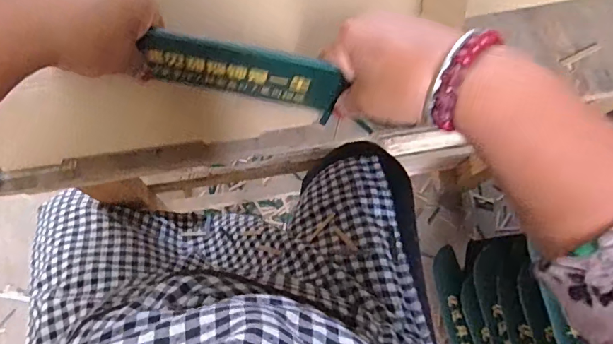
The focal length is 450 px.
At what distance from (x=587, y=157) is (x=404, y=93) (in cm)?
9.4

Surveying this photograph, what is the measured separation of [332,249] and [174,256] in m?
0.228

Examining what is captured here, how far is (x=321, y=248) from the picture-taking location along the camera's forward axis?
0.555 meters

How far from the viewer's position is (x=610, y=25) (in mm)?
495

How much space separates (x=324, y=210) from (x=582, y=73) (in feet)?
1.028

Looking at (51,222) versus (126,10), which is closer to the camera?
(126,10)

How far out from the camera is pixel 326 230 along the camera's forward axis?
0.571 metres

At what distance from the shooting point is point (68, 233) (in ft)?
1.921

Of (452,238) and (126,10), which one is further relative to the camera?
(452,238)

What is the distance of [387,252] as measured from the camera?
540 millimetres

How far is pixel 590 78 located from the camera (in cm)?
47.7

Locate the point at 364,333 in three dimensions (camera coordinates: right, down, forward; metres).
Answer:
(0.043, 0.128, 0.383)

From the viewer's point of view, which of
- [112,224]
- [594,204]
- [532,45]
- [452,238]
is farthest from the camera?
[452,238]

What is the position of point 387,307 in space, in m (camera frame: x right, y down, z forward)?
(0.078, 0.135, 0.483)

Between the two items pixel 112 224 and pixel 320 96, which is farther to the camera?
pixel 112 224

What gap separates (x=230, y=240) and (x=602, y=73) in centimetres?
48.7

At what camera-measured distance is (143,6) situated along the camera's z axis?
284mm

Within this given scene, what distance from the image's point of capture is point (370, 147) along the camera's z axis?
0.692 metres

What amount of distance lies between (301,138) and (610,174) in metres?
0.255

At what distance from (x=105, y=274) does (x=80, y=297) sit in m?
0.040

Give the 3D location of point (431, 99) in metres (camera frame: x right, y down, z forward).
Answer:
(0.070, -0.042, 0.266)

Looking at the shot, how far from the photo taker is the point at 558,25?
48.9 cm

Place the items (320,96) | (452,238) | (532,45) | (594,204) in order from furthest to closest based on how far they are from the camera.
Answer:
(452,238) > (532,45) > (320,96) > (594,204)
